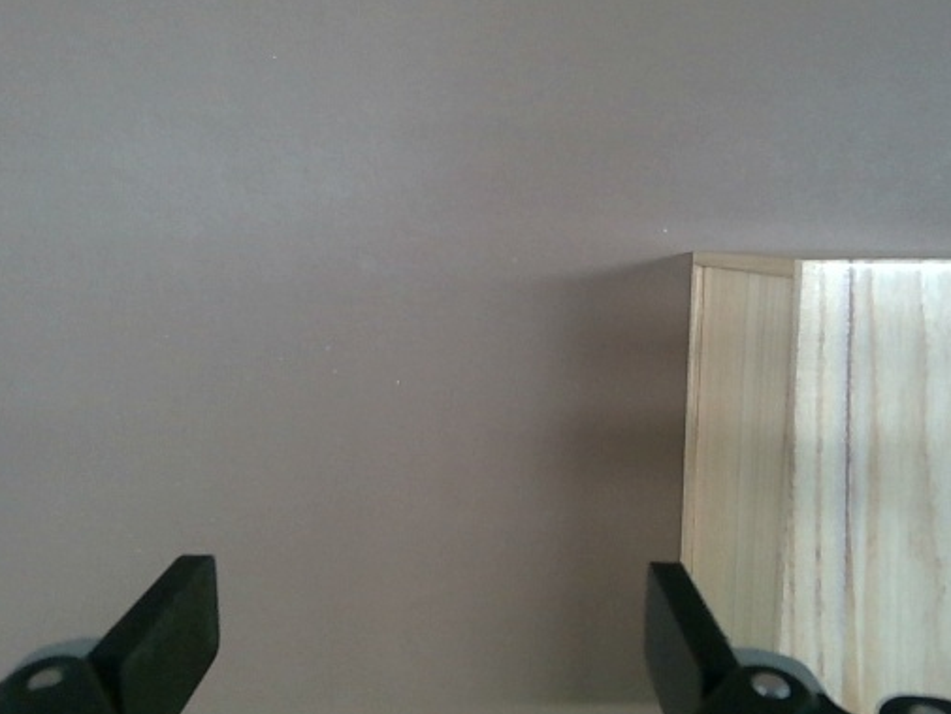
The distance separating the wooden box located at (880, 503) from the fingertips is 355 millimetres.
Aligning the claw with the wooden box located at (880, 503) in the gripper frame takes 243 millimetres to the right and 62 millimetres down.
